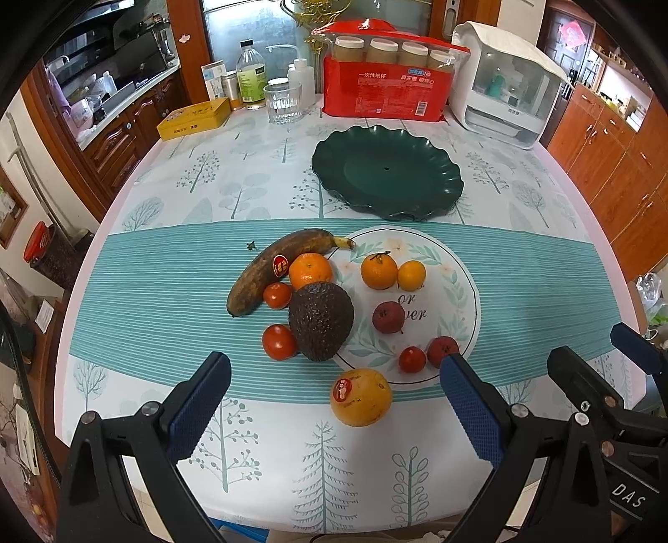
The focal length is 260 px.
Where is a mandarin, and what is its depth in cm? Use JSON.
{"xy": [310, 270], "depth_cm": 26.0}
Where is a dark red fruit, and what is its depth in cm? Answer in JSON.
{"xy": [388, 317], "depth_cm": 24.7}
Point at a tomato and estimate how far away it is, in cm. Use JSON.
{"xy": [277, 295], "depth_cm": 26.1}
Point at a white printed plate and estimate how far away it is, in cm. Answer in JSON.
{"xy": [455, 289], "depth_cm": 28.8}
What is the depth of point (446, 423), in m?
0.21
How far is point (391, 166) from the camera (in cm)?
38.8
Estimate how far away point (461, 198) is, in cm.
36.7
